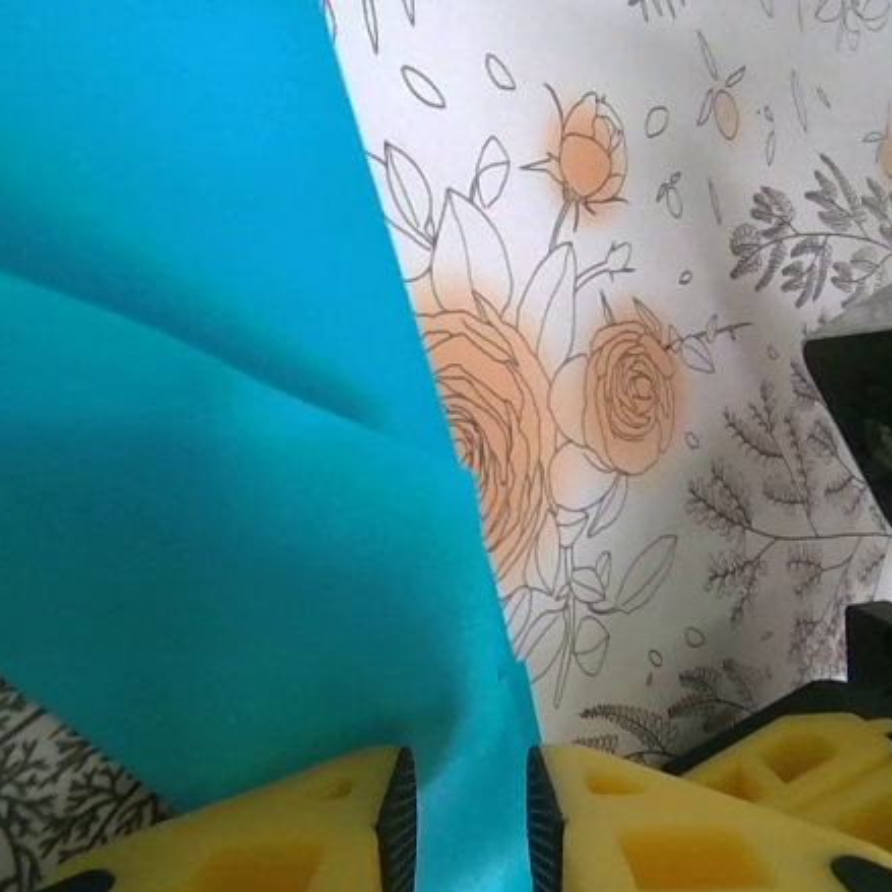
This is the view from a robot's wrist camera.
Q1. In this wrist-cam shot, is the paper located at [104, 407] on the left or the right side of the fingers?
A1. Left

